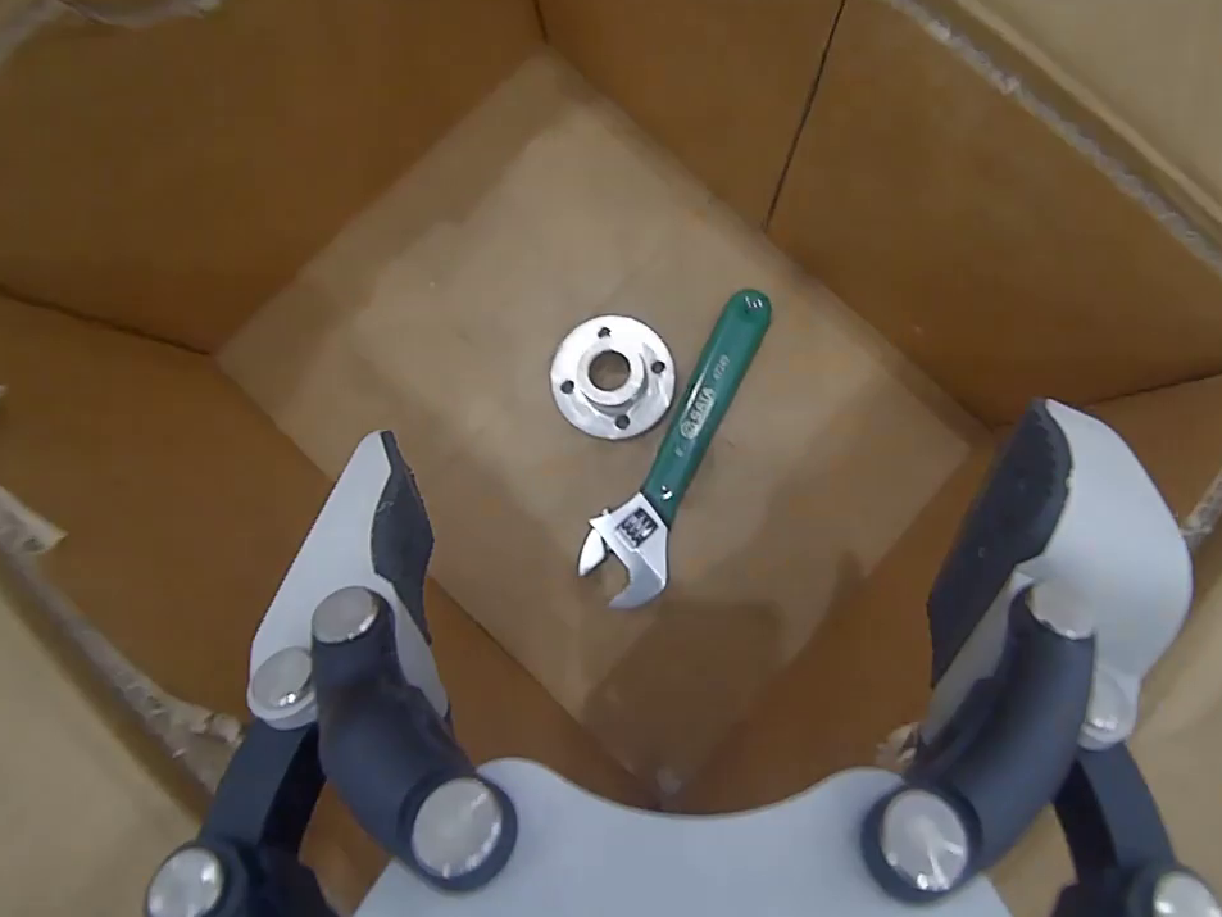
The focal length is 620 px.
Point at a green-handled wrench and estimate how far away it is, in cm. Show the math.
Pixel: (680, 445)
Edges: (623, 566), (728, 299)
Apparent size = √((728 − 623)² + (566 − 299)²) = 287 px
Real size ≈ 13.0 cm
Depth = focal length × real size / apparent size = 620 × 13.0 / 287 = 28.1 cm
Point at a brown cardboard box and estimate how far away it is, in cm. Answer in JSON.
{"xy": [998, 205], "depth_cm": 16.7}
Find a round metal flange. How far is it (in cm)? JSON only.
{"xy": [612, 376], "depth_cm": 28.7}
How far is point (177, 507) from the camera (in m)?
0.181
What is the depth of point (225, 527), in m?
0.191
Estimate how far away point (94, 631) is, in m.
0.125
